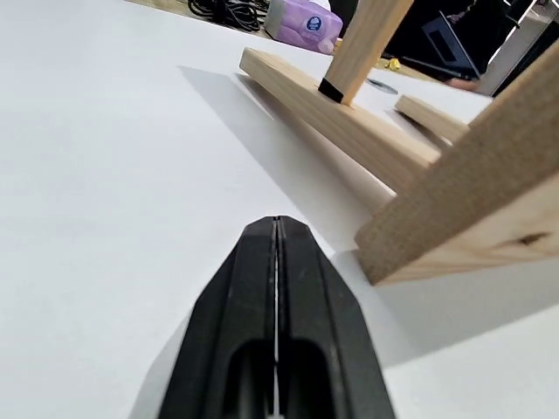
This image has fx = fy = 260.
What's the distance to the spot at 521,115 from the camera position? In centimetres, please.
7.2
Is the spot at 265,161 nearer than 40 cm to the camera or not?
Yep.
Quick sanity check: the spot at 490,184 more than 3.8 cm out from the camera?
Yep.
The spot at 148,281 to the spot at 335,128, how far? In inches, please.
5.0
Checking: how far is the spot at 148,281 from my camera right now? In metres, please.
0.091
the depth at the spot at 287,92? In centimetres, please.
18.3
